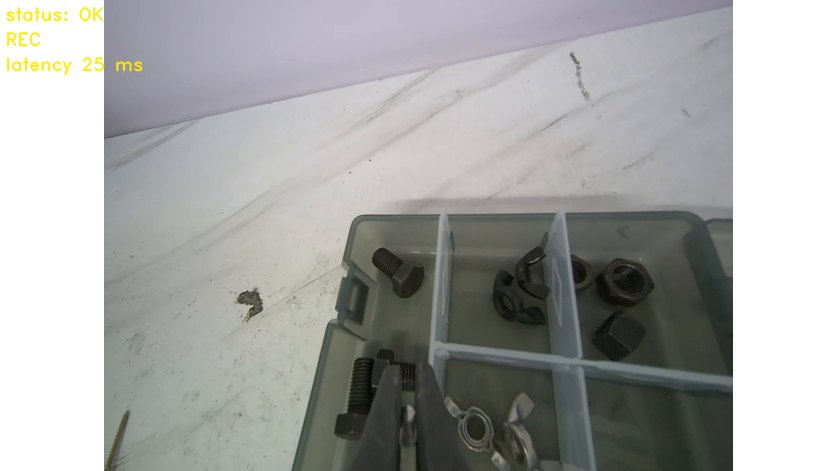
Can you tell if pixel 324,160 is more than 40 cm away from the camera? no
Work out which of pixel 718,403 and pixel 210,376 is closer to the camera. pixel 718,403
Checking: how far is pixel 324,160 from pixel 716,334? 31.6 cm
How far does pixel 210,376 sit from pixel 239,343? 3.0 cm
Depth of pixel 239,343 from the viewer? 21.6 cm
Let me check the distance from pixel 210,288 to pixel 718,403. 35.8 cm
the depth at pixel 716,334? 13.1 cm
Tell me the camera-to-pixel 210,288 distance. 24.8 cm
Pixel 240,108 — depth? 41.9 cm
